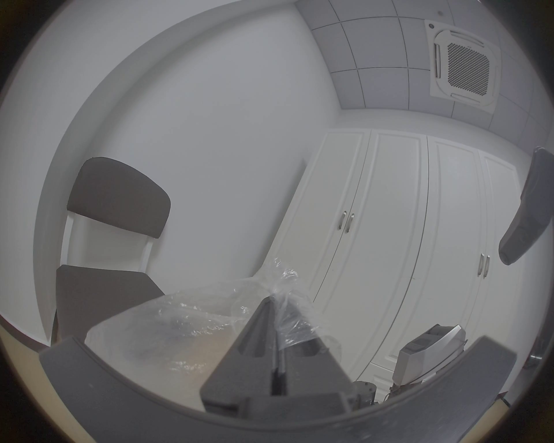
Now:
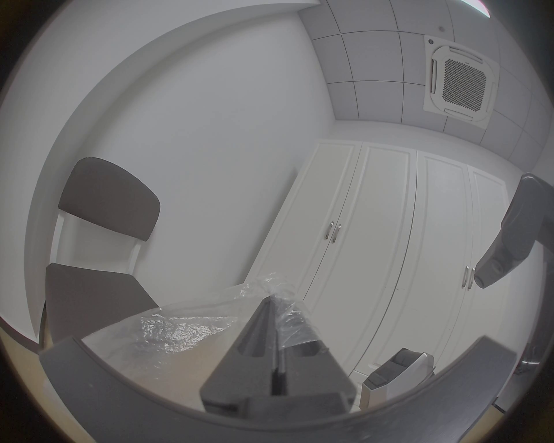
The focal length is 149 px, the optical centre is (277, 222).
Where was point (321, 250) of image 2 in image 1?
[334, 241]
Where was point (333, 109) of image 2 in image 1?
[339, 98]
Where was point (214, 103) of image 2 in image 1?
[218, 98]
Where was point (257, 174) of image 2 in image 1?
[266, 166]
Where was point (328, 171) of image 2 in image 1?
[338, 160]
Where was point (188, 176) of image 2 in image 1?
[197, 171]
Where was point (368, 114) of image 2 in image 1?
[375, 101]
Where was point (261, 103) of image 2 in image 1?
[265, 96]
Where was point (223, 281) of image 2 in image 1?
[236, 276]
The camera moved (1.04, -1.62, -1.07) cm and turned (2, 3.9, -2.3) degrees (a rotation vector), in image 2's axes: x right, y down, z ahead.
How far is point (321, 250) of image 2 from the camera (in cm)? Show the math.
Same point in image 1: (334, 241)
Lens distortion: small
With the camera's turn undone = (334, 241) rotated by (-2, -3.9, 2.3) degrees = (322, 248)
Shift in y = 248 − 250 = -2 px, too small to triangulate
Estimated depth ≈ 79.3 cm
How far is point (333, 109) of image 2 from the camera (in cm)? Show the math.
Same point in image 1: (339, 98)
Lens distortion: too large to triangulate
Estimated depth ≈ 171.3 cm
